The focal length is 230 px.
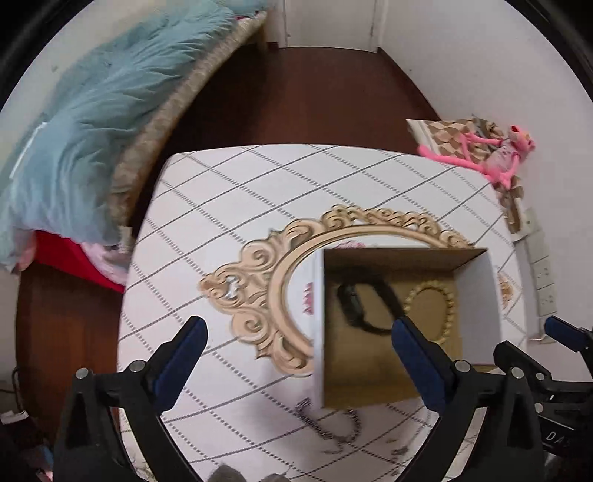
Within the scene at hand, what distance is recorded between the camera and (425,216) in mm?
266

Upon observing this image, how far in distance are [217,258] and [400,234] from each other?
219mm

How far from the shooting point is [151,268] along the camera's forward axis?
0.806 ft

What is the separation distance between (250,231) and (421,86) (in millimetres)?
1553

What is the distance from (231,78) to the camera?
4.115 ft

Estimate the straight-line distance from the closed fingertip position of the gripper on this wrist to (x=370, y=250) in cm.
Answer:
8.4

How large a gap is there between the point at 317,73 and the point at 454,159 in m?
1.217

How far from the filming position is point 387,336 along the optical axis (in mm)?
211

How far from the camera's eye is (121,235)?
0.325 metres

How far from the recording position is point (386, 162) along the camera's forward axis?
0.300 meters

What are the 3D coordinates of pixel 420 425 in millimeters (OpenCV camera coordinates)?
(137, 194, 170)

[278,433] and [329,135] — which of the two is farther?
[329,135]

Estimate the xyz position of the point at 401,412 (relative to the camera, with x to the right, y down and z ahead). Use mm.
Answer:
(110, 171, 180)

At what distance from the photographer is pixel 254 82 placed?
1.203 m

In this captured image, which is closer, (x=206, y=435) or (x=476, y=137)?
(x=206, y=435)

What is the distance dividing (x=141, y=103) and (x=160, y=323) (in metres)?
0.445

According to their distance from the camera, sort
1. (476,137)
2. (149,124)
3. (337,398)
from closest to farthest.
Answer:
1. (337,398)
2. (149,124)
3. (476,137)

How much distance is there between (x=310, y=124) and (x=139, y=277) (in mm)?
1034

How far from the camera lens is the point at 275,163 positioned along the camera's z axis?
0.301m

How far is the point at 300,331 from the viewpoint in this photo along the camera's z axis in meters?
0.219

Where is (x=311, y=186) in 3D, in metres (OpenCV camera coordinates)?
(0.017, -0.084, 0.284)

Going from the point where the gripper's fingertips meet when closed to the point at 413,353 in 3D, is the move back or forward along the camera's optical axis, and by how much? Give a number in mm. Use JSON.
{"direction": "back", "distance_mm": 45}

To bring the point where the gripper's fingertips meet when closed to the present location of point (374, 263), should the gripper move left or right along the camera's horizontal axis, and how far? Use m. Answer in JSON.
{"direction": "right", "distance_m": 0.071}

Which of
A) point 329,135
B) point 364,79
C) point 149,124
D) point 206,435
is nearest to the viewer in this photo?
point 206,435

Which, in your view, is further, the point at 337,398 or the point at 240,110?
the point at 240,110

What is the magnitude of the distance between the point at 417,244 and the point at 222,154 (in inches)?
11.97

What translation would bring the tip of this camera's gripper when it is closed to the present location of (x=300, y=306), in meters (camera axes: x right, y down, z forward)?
(0.003, 0.021, 0.099)
